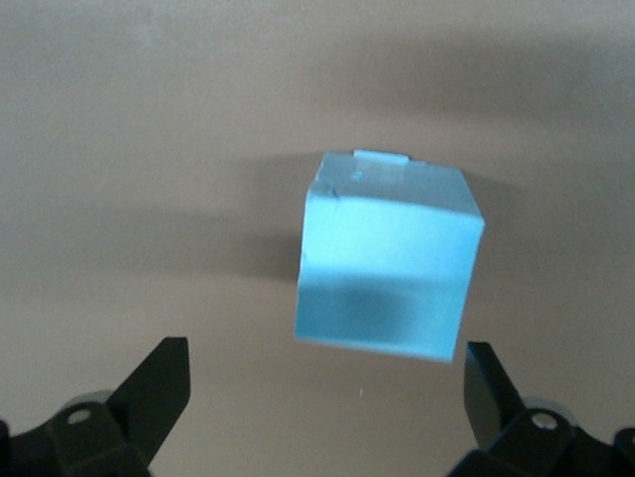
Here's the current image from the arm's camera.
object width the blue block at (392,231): 57 mm
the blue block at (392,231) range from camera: 152 mm
